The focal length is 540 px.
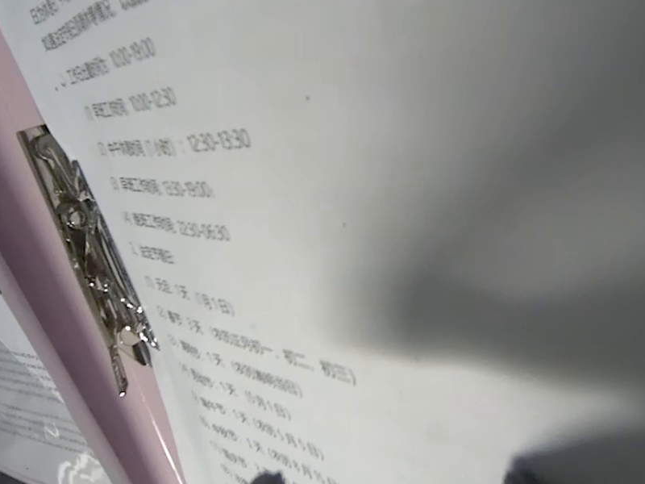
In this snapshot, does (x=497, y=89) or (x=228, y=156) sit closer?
(x=497, y=89)

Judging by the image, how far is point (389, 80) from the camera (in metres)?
0.072

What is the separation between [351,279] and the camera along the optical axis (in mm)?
101

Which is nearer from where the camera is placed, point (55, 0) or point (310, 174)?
point (310, 174)

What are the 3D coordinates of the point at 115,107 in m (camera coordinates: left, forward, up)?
(0.049, 0.138, 0.031)

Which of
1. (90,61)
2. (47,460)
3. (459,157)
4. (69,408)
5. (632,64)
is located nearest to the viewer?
(632,64)

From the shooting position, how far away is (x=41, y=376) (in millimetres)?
287

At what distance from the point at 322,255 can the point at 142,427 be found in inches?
7.66

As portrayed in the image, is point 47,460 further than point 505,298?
Yes

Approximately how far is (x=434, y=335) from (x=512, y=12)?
2.08 inches

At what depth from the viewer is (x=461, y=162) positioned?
2.81 inches

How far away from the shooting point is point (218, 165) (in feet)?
0.375

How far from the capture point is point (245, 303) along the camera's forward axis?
13.6 cm

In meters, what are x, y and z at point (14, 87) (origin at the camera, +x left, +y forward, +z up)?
(0.103, 0.198, 0.050)

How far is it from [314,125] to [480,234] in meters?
0.031

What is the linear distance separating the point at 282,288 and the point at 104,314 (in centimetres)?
13.0

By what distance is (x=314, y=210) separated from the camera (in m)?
0.098

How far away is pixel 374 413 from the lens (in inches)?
4.64

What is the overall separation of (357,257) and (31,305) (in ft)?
0.671

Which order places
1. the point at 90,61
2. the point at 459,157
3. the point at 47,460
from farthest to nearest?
the point at 47,460 → the point at 90,61 → the point at 459,157

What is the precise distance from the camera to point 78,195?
7.68 inches

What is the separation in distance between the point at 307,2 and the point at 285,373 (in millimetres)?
88

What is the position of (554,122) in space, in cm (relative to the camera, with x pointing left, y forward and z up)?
(-2.7, 5.9, 1.3)
